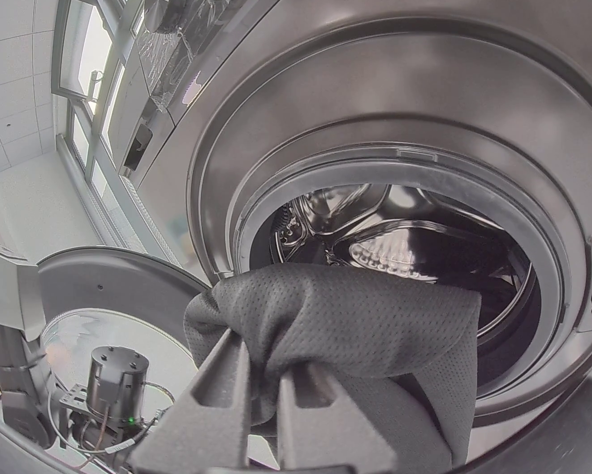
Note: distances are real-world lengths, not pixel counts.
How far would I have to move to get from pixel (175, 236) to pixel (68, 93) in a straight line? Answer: 115 inches.
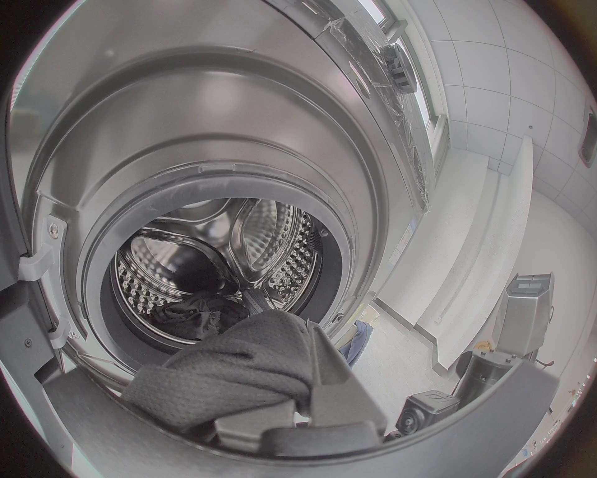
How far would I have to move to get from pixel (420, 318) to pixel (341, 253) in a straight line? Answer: 99 inches.
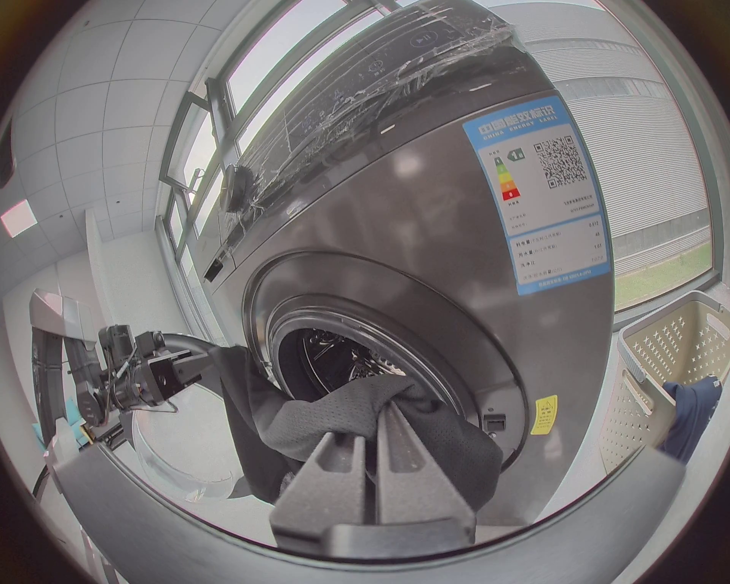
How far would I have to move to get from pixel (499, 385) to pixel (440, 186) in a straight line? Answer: 6 inches.
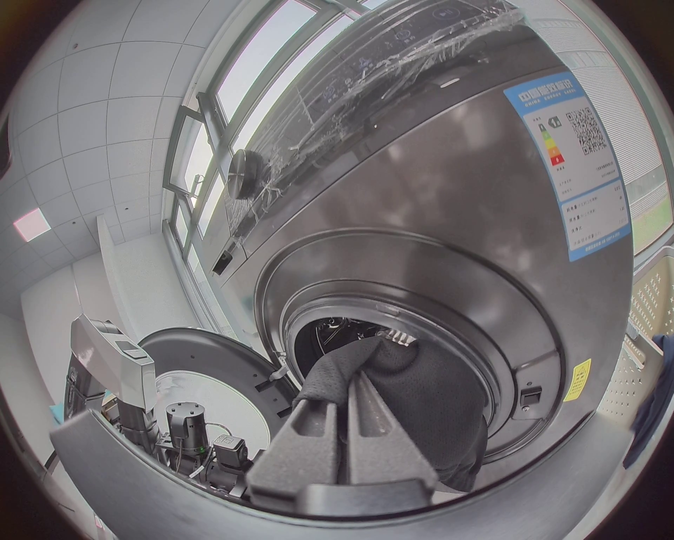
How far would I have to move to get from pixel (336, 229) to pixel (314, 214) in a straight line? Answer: 1 inch.
